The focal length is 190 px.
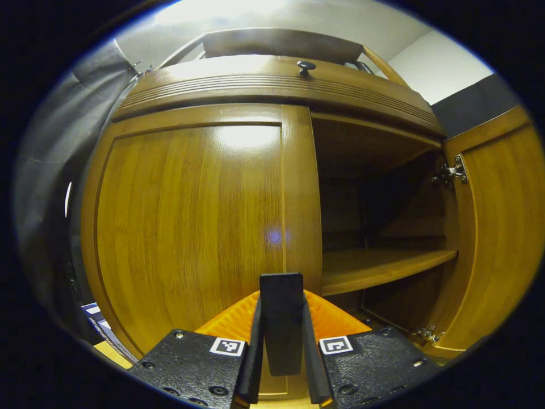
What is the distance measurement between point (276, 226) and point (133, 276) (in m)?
0.148

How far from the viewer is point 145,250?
128 millimetres

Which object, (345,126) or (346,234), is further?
(346,234)

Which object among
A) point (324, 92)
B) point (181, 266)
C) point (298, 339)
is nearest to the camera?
point (298, 339)

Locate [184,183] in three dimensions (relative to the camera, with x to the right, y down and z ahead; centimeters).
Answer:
(-7.6, -2.0, 14.4)

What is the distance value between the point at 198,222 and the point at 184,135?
99 mm

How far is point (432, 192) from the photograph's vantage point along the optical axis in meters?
0.244

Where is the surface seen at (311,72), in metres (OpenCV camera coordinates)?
(0.053, -0.212, 0.187)

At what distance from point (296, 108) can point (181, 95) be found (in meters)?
0.137

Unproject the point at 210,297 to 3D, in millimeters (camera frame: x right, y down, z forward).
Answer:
(-52, 87, 126)

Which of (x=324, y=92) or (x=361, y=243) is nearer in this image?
(x=324, y=92)

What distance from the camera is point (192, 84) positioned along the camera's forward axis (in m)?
0.167

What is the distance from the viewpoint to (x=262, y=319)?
94 mm

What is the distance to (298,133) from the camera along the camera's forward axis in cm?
16.1

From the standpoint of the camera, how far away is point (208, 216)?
0.140 m

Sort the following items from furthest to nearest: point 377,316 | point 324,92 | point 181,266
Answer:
1. point 377,316
2. point 324,92
3. point 181,266

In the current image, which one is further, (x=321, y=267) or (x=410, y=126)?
(x=410, y=126)

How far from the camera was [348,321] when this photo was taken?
7.7 cm

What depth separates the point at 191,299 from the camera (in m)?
0.124

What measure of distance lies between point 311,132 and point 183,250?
16.9 cm

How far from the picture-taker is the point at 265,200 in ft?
0.479

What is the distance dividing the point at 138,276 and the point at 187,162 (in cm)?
12.9

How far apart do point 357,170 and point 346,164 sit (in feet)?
0.217
